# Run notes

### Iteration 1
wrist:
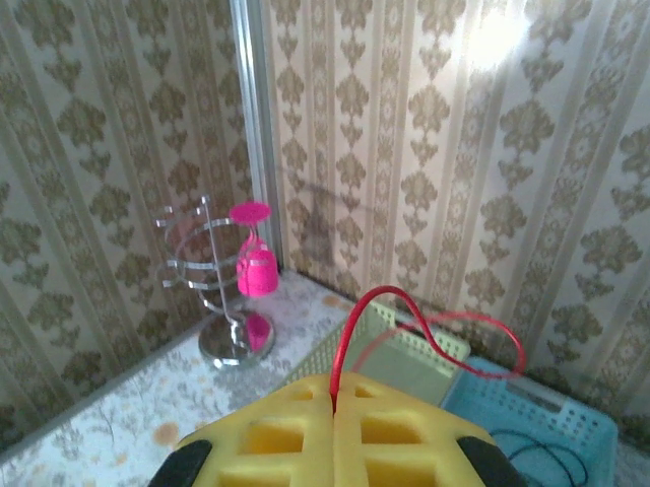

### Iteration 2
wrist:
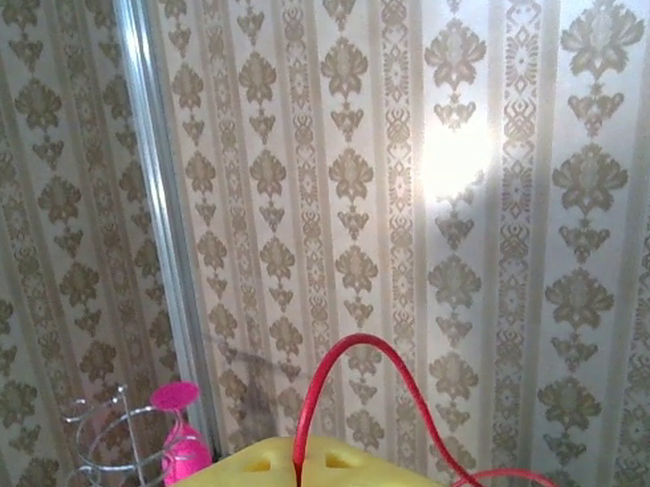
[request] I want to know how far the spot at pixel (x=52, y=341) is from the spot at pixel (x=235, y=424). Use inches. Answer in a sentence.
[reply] The estimated distance from the spot at pixel (x=235, y=424) to the spot at pixel (x=52, y=341) is 15.7 inches.
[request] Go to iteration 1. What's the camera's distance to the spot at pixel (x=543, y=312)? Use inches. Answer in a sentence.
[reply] The spot at pixel (x=543, y=312) appears at a camera distance of 24.4 inches.
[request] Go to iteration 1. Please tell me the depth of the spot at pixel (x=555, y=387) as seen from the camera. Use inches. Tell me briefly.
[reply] The spot at pixel (x=555, y=387) sits 26.1 inches from the camera.
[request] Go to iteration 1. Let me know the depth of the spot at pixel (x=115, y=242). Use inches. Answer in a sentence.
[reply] In camera coordinates, the spot at pixel (x=115, y=242) has a depth of 26.8 inches.
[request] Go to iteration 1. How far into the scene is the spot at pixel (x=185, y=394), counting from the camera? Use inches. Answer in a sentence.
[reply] The distance from the camera to the spot at pixel (x=185, y=394) is 26.7 inches.
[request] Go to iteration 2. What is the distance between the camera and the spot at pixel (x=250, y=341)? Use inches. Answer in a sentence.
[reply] Along the camera's viewing axis, the spot at pixel (x=250, y=341) is 35.7 inches out.
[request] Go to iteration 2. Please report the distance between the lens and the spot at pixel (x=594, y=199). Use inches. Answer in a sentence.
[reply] Measured from the camera, the spot at pixel (x=594, y=199) is 21.9 inches away.
